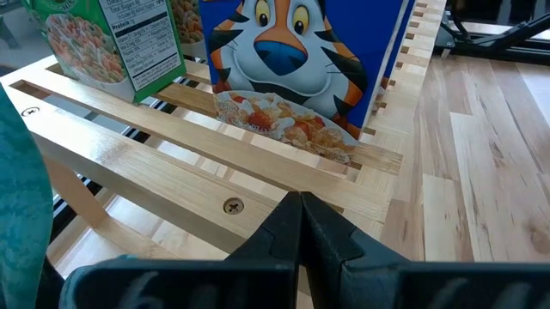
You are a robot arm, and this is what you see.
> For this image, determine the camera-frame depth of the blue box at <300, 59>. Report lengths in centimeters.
roughly 10.2 cm
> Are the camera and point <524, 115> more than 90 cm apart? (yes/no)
no
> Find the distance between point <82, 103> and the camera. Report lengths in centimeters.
roughly 16.4 cm
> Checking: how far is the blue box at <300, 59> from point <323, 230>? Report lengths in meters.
roughly 0.062 m
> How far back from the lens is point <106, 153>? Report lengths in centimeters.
roughly 13.5 cm
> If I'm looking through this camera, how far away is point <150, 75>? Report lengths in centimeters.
roughly 15.9 cm
